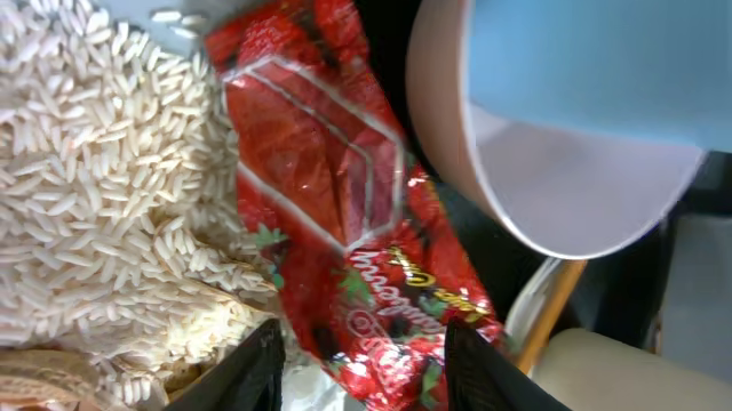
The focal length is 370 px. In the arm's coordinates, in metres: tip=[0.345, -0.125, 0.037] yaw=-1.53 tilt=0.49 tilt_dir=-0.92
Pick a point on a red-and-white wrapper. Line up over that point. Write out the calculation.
Red-and-white wrapper: pixel (342, 206)
Where the gripper would land: (353, 326)
Offset right in the image ≈ -0.002 m
Offset up in the image ≈ 0.033 m
Image right, in the arm's axes = (cos(yaw), sin(yaw)) = (cos(-1.53), sin(-1.53)) = (0.041, -0.999)
Image up, in the arm's axes = (-sin(yaw), cos(yaw)) = (0.999, 0.041)
Move = offset right × image right + offset up × image up = -0.002 × (0.041, -0.999) + 0.033 × (0.999, 0.041) = (0.033, 0.003) m
Goal = tip + move = (0.345, -0.125) + (0.033, 0.003) = (0.378, -0.122) m
Distance to move = √(0.033² + 0.003²) = 0.033 m
Lined up before moving (within 0.02 m)? 0.033 ≥ 0.02, so no
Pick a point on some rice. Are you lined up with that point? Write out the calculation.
Rice: pixel (93, 171)
Where the gripper would land: (353, 326)
Offset right in the image ≈ -0.059 m
Offset up in the image ≈ 0.042 m
Image right, in the arm's axes = (cos(yaw), sin(yaw)) = (cos(-1.53), sin(-1.53)) = (0.041, -0.999)
Image up, in the arm's axes = (-sin(yaw), cos(yaw)) = (0.999, 0.041)
Move = offset right × image right + offset up × image up = -0.059 × (0.041, -0.999) + 0.042 × (0.999, 0.041) = (0.040, 0.061) m
Goal = tip + move = (0.345, -0.125) + (0.040, 0.061) = (0.385, -0.064) m
Distance to move = √(0.040² + 0.061²) = 0.073 m
Lined up (within 0.02 m)? 0.073 ≥ 0.02, so no
